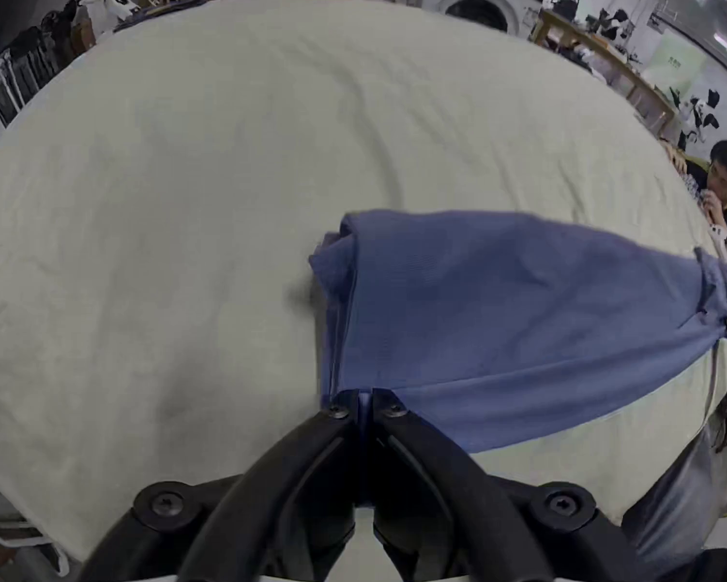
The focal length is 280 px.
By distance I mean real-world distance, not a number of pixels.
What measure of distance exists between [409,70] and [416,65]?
29 mm

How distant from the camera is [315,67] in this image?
0.231 m

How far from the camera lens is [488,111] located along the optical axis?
246 millimetres

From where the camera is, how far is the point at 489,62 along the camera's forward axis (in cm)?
33.7

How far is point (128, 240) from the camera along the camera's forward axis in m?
0.135

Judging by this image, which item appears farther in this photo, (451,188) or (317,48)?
(317,48)

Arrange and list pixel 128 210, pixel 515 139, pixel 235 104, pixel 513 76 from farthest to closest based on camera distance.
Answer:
1. pixel 513 76
2. pixel 515 139
3. pixel 235 104
4. pixel 128 210

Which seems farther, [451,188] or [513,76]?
[513,76]

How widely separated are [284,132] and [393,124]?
91 millimetres

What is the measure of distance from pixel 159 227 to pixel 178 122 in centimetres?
11.3

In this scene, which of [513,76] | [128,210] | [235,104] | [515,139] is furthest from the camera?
[513,76]

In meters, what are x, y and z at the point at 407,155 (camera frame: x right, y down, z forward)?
(0.034, -0.103, 0.191)

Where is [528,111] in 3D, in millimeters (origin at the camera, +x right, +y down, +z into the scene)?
(223, -235, 271)

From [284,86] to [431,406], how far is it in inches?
11.55

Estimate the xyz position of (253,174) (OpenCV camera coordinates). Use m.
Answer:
(-0.074, -0.078, 0.165)

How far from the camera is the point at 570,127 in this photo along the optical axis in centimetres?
28.6

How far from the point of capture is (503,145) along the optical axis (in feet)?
0.726

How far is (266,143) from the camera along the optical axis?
0.175 m

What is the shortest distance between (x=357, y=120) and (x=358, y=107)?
0.072 ft

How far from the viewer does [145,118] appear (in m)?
0.170

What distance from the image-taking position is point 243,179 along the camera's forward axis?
163mm
